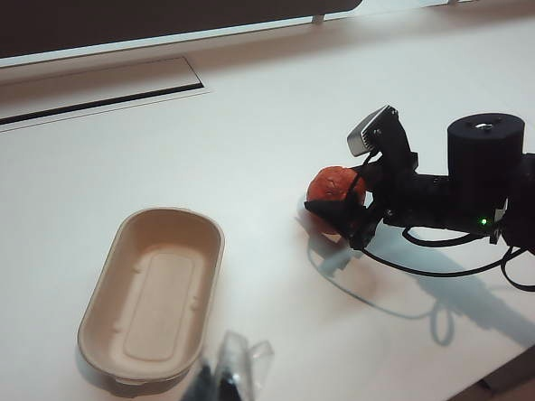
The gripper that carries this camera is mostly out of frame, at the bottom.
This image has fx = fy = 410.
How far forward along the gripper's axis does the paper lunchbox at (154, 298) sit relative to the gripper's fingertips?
0.284 metres
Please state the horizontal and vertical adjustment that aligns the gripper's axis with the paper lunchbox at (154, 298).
left by 0.102 metres, down by 0.215 metres
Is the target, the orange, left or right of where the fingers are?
right
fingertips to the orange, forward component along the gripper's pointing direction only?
0.386 metres
